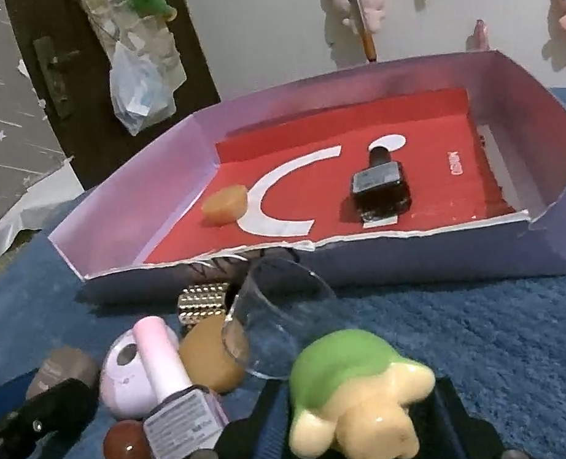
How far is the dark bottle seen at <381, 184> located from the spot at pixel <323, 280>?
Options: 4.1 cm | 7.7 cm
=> 7.7 cm
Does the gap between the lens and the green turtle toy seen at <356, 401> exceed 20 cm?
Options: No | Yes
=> No
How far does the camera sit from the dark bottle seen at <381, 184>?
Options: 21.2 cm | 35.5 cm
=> 21.2 cm
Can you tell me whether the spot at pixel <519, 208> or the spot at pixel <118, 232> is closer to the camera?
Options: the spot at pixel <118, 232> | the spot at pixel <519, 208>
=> the spot at pixel <519, 208>
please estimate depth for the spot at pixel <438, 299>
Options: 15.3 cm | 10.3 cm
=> 15.3 cm
